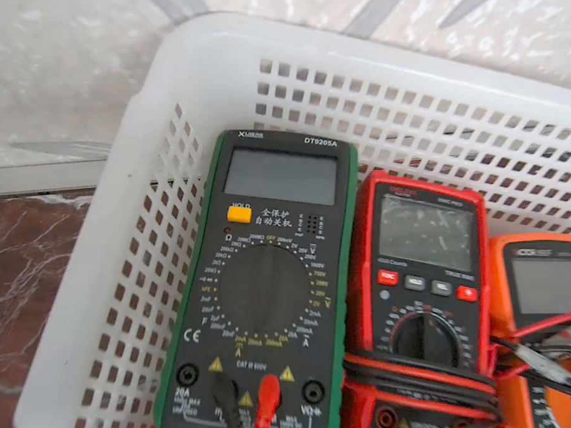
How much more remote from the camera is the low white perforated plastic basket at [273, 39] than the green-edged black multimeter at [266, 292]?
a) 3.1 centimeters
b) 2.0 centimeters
a) 3.1 centimeters
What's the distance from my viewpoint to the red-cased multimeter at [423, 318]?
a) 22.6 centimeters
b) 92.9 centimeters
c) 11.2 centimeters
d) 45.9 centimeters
a) 22.6 centimeters
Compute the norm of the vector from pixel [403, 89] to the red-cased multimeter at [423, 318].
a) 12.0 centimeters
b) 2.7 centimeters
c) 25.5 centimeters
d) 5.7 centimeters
a) 12.0 centimeters
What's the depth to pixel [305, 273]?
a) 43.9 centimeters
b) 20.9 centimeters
b) 20.9 centimeters
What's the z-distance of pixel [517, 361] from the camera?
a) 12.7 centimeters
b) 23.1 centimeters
b) 23.1 centimeters
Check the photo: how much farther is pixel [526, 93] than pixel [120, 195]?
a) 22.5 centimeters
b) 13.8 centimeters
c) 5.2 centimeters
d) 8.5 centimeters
c) 5.2 centimeters
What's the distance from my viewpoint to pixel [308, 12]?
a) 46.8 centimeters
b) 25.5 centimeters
b) 25.5 centimeters
